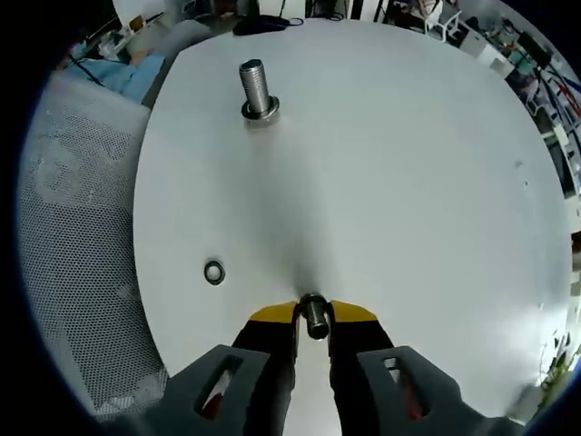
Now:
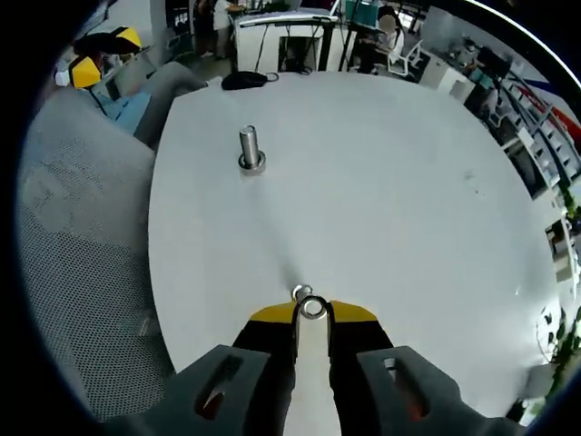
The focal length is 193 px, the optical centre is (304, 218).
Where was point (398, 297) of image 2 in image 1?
[431, 307]
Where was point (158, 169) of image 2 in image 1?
[151, 126]
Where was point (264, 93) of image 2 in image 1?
[285, 37]
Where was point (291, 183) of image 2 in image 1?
[313, 138]
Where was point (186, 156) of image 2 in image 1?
[183, 108]
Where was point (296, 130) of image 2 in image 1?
[323, 75]
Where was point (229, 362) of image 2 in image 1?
on the gripper
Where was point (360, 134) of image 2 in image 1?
[404, 90]
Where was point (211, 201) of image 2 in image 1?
[205, 161]
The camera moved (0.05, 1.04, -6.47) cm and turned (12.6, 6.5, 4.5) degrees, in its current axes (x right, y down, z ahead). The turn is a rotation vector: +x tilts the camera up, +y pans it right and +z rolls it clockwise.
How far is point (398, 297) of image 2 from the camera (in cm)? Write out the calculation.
Match in image 1: (431, 307)
Lens distortion: too large to triangulate
Depth ≈ 19.1 cm
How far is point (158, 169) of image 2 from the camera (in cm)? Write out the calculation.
Match in image 1: (151, 126)
Lens distortion: too large to triangulate
Depth ≈ 24.0 cm
